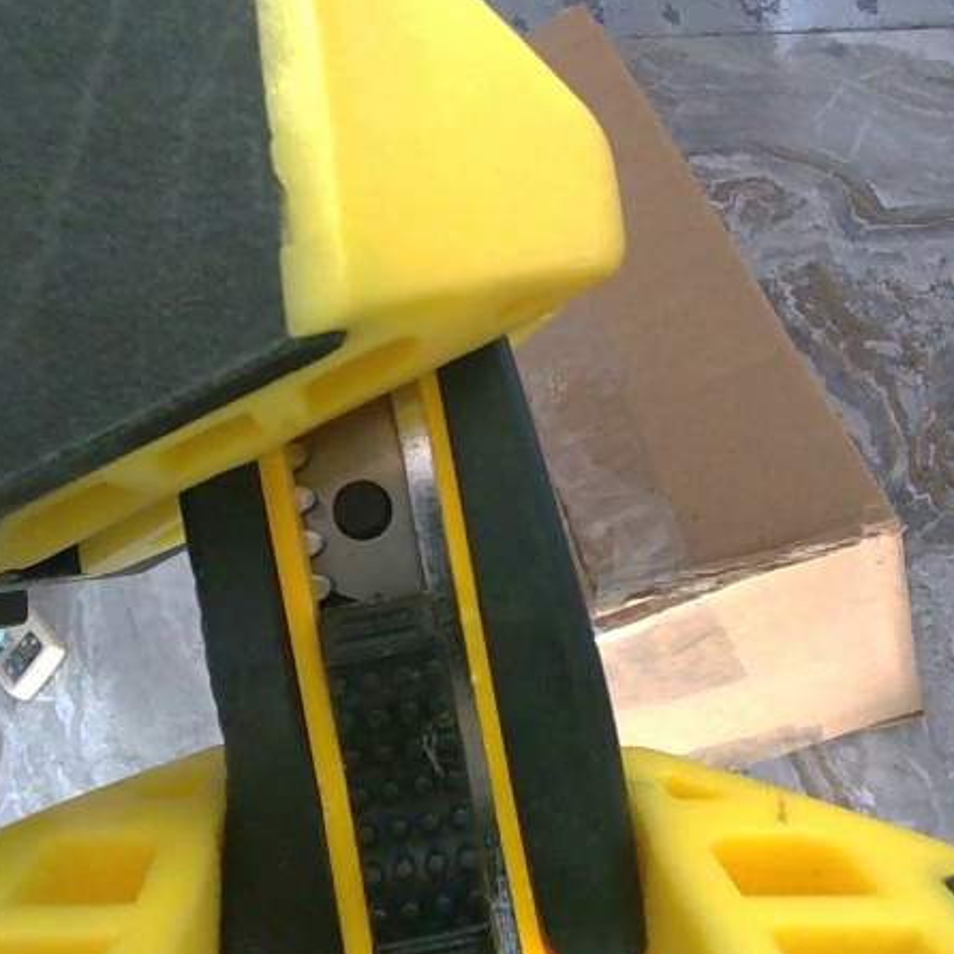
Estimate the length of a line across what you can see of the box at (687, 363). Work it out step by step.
Physical size ≈ 26.3 cm
Opposite edges: (593, 21), (793, 747)
Size in the image = √((793 - 593)² + (747 - 21)²) = 753 px
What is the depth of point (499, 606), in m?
0.07
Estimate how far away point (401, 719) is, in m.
0.07
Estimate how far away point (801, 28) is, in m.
0.49
